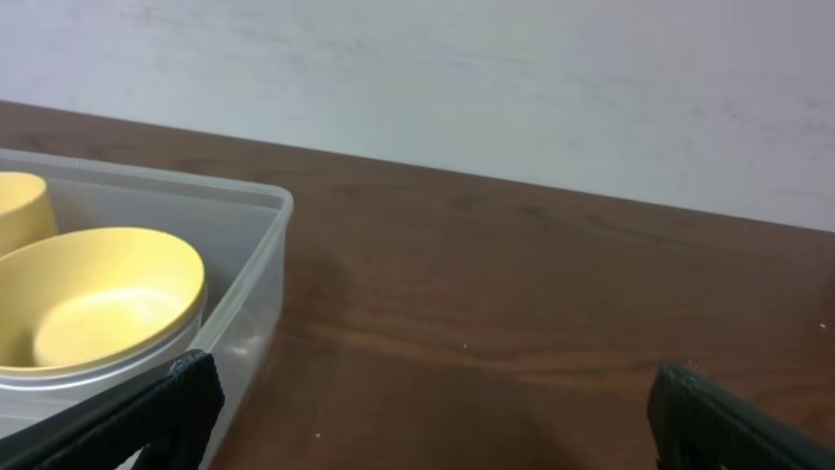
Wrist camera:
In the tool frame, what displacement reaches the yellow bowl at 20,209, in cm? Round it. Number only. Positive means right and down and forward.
-24, 3, 17
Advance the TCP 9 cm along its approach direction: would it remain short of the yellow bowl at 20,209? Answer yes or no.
Yes.
